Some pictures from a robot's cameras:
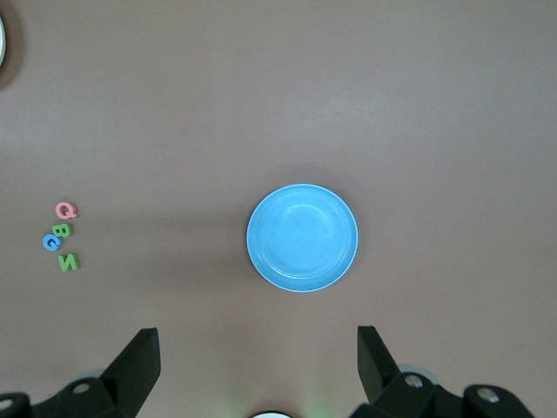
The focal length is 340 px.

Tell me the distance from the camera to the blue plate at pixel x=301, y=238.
61.4 cm
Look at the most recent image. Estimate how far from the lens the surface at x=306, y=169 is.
60.2 cm
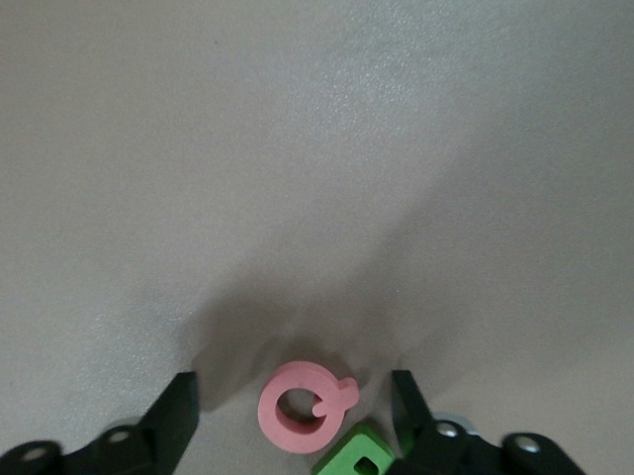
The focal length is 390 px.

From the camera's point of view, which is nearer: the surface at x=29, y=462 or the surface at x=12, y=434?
the surface at x=29, y=462
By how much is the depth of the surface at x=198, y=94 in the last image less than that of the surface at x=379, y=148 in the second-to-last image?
44.4 cm
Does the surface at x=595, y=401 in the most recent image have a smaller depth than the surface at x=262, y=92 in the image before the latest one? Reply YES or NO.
YES
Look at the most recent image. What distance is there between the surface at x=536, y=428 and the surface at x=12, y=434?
20.8 cm
